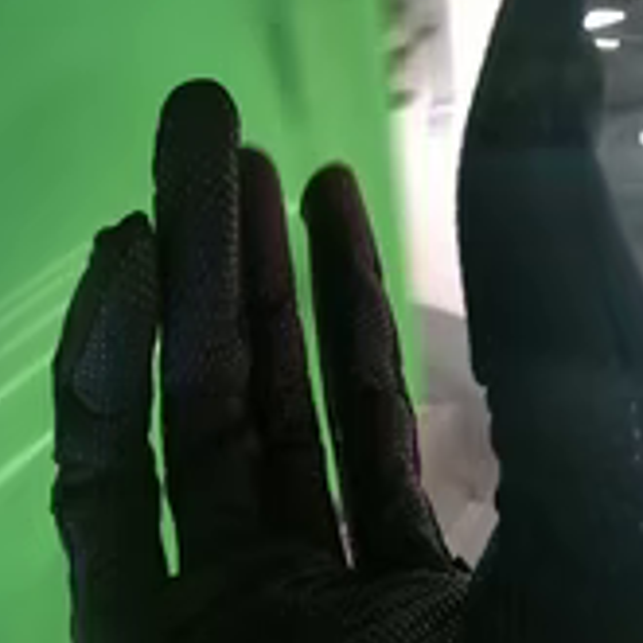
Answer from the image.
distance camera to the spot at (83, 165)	1.023 meters
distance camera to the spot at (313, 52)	1.261 meters
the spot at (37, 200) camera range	0.983 meters
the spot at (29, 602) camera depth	1.058 meters
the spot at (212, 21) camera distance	1.115 meters
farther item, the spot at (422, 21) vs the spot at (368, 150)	The spot at (422, 21)
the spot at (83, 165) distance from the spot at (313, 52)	0.640 meters
